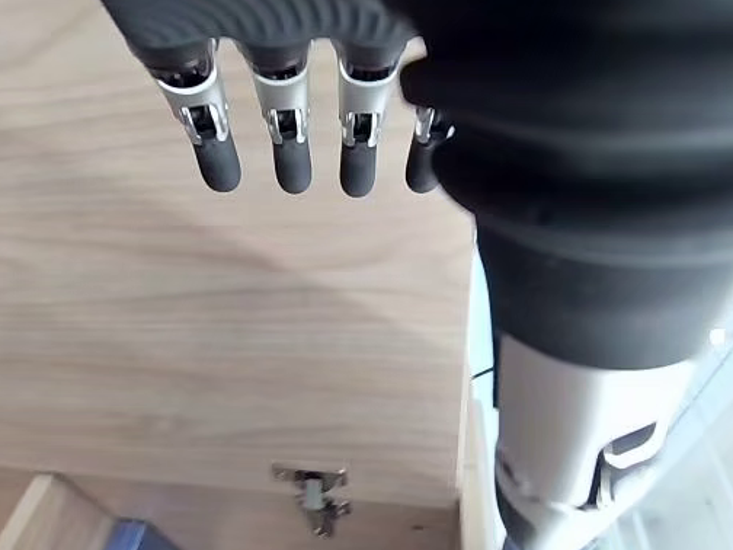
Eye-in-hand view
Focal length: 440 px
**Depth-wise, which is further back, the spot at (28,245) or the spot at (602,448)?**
The spot at (28,245)

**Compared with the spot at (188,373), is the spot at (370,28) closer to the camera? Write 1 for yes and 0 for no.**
1

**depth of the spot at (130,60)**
18.5 cm

